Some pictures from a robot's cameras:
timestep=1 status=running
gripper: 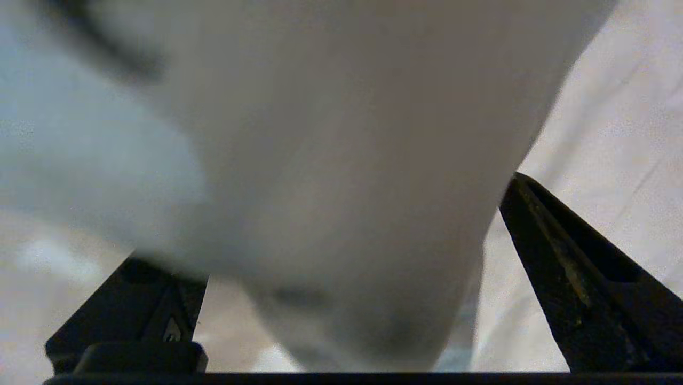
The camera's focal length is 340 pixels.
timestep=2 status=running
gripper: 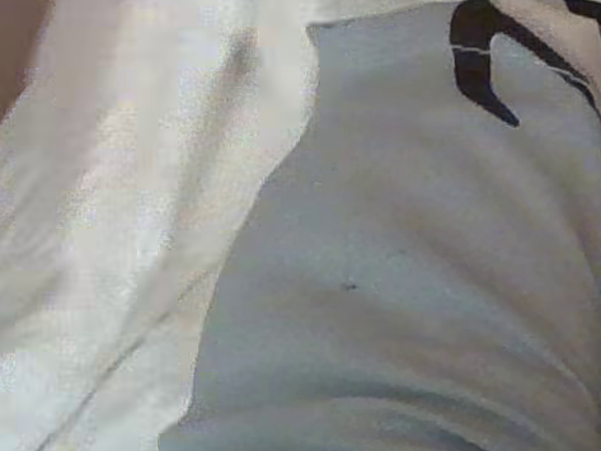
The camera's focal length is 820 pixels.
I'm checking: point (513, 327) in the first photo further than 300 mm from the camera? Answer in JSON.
{"value": false}
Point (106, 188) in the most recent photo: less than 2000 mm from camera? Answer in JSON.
{"value": true}
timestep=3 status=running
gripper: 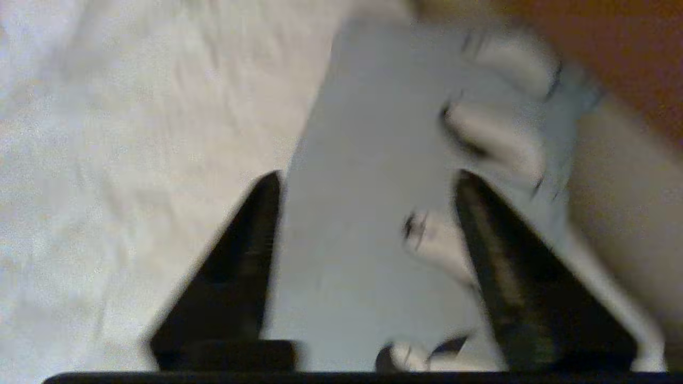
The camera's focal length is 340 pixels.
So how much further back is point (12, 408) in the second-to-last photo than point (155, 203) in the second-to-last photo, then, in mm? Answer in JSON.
{"value_mm": 209}
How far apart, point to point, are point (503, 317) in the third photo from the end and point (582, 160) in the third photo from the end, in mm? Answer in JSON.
{"value_mm": 103}
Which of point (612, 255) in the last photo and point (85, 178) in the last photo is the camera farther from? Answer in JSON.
{"value": "point (85, 178) in the last photo"}
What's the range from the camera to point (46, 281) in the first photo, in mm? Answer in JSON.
{"value_mm": 105}
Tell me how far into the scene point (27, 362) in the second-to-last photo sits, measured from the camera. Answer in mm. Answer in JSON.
{"value_mm": 1199}
